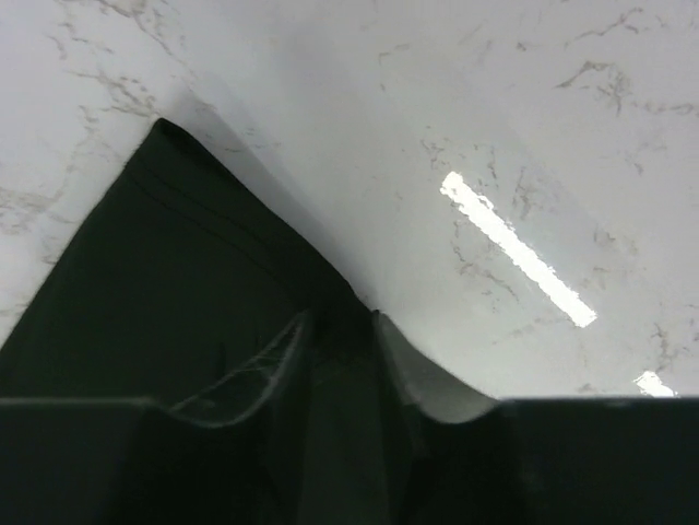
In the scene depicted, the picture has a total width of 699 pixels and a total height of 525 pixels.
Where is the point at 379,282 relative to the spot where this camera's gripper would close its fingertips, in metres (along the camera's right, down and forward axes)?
(0.013, -0.014, 0.003)

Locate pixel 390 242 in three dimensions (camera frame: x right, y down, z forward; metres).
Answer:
(0.015, -0.007, 0.148)

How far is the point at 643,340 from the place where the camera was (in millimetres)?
150

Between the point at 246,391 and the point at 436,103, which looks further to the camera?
the point at 436,103

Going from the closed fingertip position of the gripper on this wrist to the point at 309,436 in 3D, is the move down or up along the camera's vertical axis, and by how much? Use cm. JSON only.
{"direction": "down", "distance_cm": 5.0}

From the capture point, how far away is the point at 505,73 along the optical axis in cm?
12.9

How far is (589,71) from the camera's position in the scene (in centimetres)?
12.7

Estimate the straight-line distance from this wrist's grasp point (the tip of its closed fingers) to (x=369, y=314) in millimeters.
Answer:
12

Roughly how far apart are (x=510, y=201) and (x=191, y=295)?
0.119 m

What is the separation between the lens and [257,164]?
5.67 inches

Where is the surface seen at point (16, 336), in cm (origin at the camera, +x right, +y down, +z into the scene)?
(-13.5, 3.0, 17.2)

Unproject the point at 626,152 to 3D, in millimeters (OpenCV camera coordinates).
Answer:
(87, -35, 132)

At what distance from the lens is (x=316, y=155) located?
14.1 cm

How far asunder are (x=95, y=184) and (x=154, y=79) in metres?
0.044

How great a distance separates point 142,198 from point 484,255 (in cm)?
12.1

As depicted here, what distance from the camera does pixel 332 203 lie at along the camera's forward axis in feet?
0.478

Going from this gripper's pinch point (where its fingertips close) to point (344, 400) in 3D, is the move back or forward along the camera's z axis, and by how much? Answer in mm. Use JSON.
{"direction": "forward", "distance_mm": 20}

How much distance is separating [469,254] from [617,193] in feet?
0.165

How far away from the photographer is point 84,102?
0.470 feet

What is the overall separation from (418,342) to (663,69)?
0.114 metres

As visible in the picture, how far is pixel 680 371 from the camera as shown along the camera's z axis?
0.498 ft

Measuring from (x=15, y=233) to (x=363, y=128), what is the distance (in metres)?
0.137

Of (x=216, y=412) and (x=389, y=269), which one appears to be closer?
(x=216, y=412)

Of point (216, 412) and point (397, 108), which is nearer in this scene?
point (216, 412)

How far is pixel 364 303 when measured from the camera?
0.509ft
